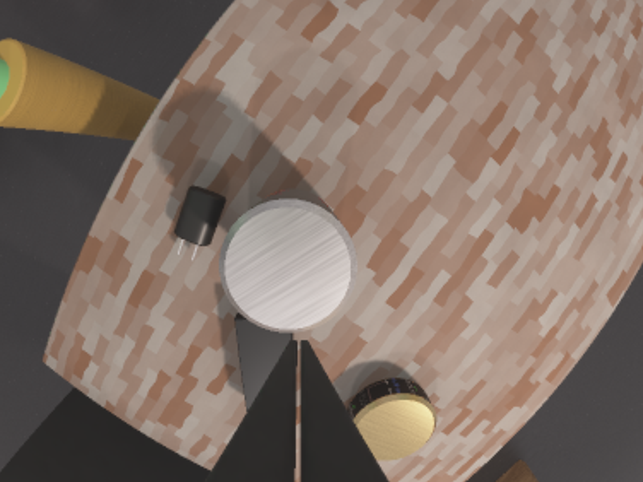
Give an estimate of the distance between the can at (x=288, y=262) and the plug at (x=199, y=217).
=> 0.110 m.
Could you estimate how far the spot at (x=313, y=62) is from the camera?
=> 0.268 m.
Is the can at (x=288, y=262) nearer the camera than the plug at (x=199, y=217) is? Write 1 for yes and 0 for no.
=> 1
Checking: how far is the spot at (x=493, y=419) from my camera right now?
=> 0.346 m.
Estimate the real-world distance between the spot at (x=447, y=416) and the spot at (x=493, y=419).
=> 0.064 m.
How far would I have to move to get from the spot at (x=401, y=144) to the spot at (x=515, y=185) in a straight line?
=> 0.115 m.
distance from camera to the spot at (x=79, y=223)?
=> 0.878 m.
How far does the camera sit from the spot at (x=558, y=17)?
=> 0.265 m.
